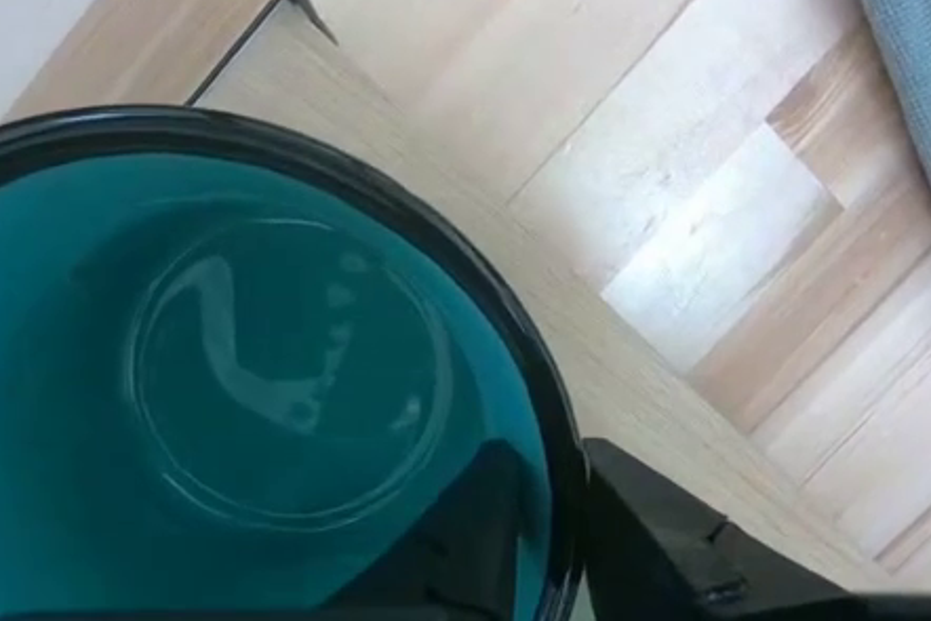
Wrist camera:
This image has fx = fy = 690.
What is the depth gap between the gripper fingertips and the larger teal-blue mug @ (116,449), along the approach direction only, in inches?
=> Around 1.4 inches to go.
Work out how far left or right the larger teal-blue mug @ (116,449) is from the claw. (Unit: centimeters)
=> Roughly 8.9 centimeters left for the larger teal-blue mug @ (116,449).
